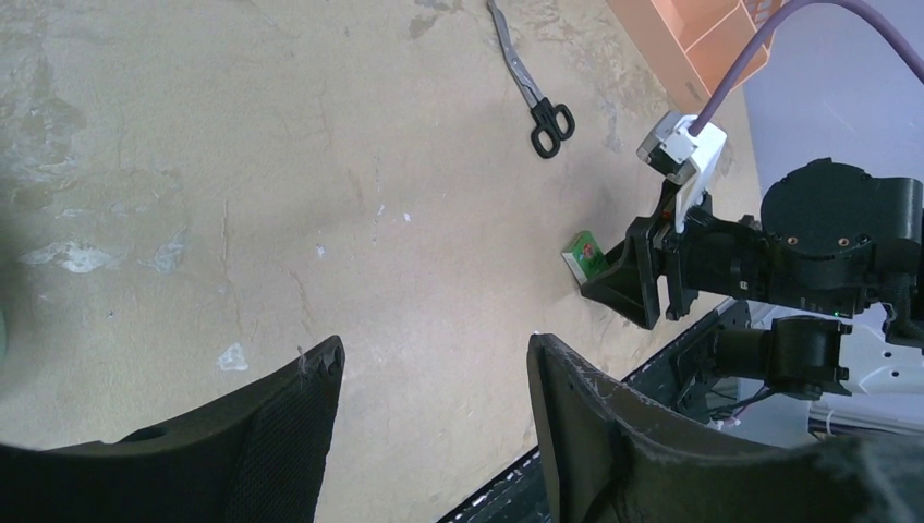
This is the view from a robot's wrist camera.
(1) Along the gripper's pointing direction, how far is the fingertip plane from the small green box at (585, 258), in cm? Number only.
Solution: 22.9
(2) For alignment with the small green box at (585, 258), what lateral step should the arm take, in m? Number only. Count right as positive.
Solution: +0.121
